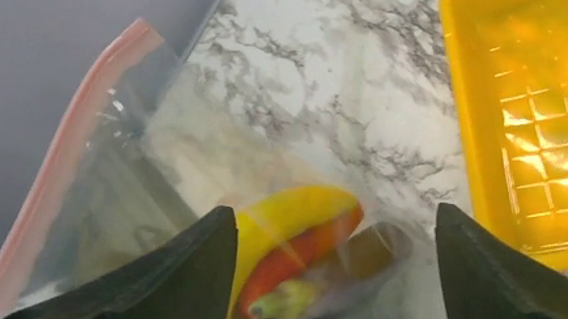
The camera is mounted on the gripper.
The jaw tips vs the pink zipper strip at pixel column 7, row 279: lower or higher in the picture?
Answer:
higher
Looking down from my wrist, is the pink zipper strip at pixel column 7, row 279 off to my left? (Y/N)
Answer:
Y
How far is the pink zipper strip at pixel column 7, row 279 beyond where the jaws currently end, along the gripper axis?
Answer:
2.3 centimeters
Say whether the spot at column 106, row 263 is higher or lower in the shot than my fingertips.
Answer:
lower
